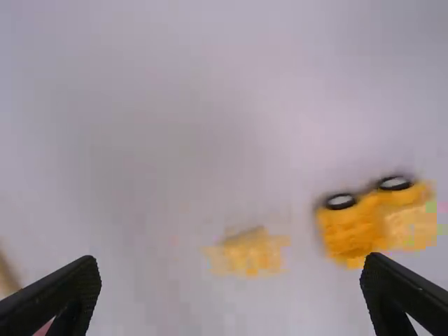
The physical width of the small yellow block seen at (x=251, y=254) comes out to 4.7 cm.
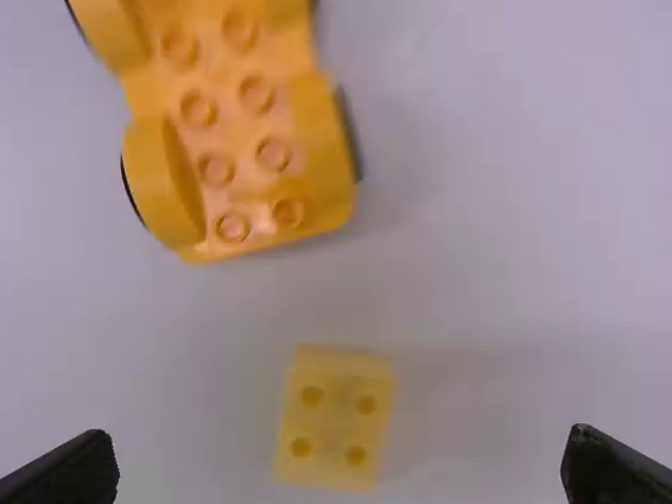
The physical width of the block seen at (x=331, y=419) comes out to 3.3 cm.
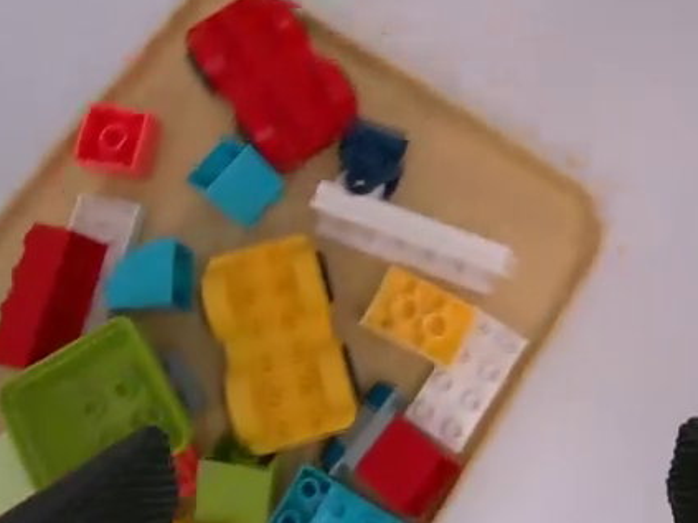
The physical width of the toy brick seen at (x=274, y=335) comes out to 5.3 cm.
